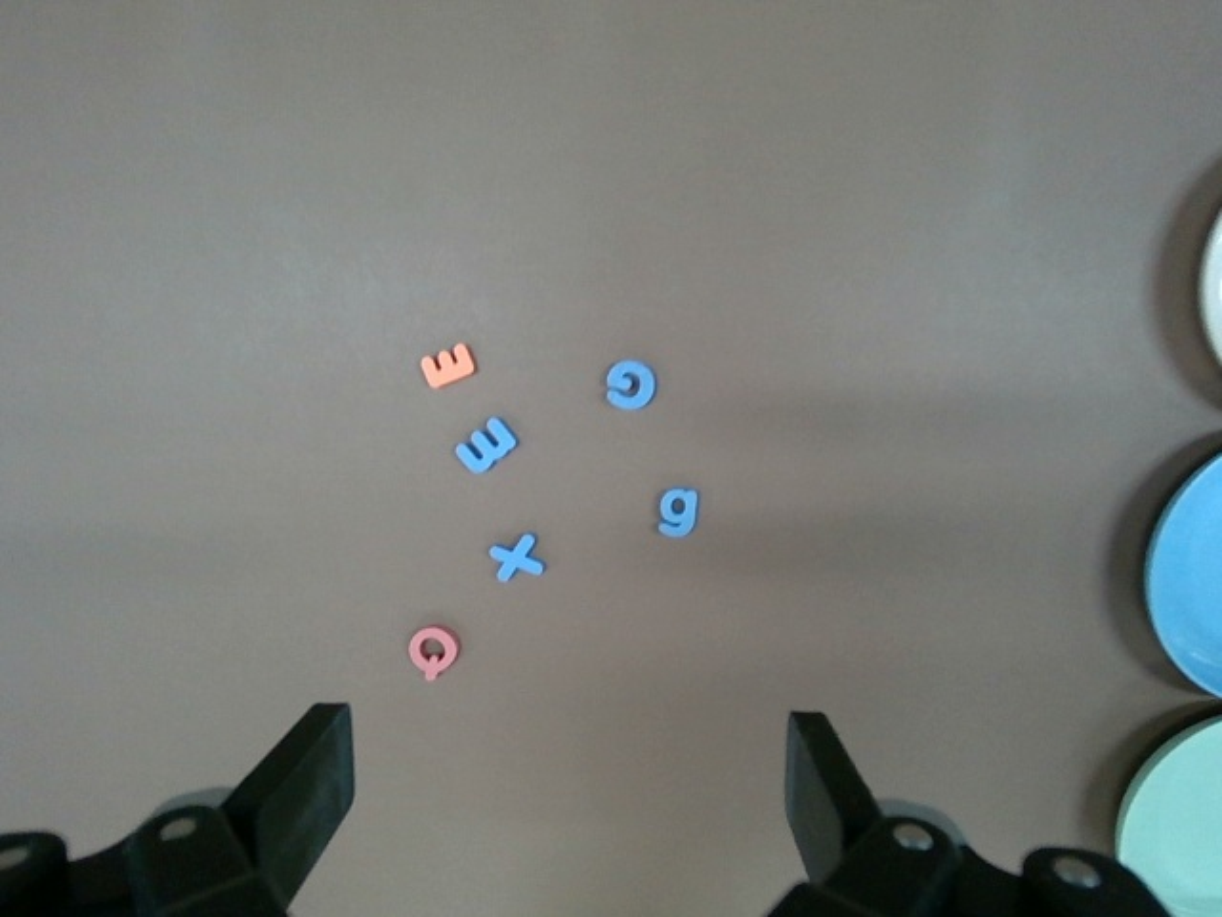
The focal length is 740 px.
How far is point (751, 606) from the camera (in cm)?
51.8
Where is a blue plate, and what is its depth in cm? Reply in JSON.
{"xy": [1186, 545], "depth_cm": 50.8}
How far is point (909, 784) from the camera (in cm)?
54.1
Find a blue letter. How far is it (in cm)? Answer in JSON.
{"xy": [489, 447], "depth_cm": 49.3}
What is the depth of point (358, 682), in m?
0.523
